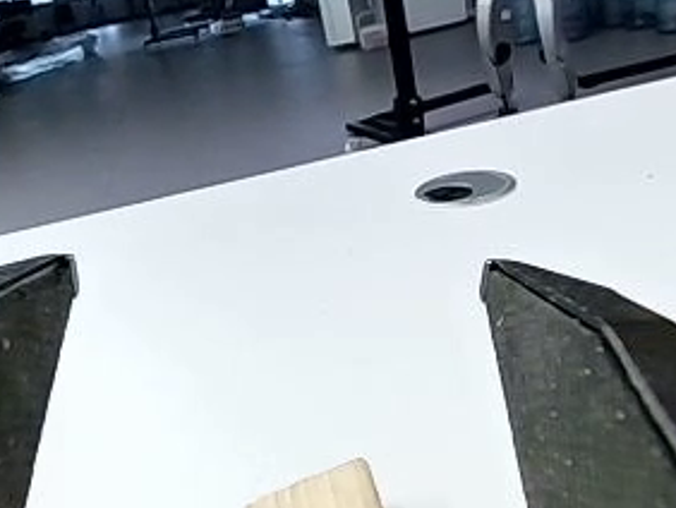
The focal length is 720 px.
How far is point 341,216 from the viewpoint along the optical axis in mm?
423

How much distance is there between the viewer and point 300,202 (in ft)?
1.49

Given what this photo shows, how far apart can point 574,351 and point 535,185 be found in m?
0.35

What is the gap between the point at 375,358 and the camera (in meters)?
0.28

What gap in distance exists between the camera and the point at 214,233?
0.43m

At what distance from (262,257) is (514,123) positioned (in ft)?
0.78

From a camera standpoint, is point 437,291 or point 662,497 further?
point 437,291

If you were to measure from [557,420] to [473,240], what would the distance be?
28.8 cm

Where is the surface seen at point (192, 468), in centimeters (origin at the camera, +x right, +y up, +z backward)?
(-4.8, -7.0, -24.0)

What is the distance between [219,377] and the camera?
28.8 centimetres

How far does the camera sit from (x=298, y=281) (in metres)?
0.35

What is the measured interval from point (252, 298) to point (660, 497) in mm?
293

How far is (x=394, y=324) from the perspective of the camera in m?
0.30

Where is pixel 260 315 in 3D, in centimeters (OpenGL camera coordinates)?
(-3.6, -2.8, -33.0)

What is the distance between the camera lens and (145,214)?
0.49 metres

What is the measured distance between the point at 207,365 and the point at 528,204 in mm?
194

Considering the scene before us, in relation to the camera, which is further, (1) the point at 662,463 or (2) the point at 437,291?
(2) the point at 437,291

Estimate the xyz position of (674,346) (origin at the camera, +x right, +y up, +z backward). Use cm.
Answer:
(3.1, -0.8, -6.9)

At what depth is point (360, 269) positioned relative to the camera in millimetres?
354

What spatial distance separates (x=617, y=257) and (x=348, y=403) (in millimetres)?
143
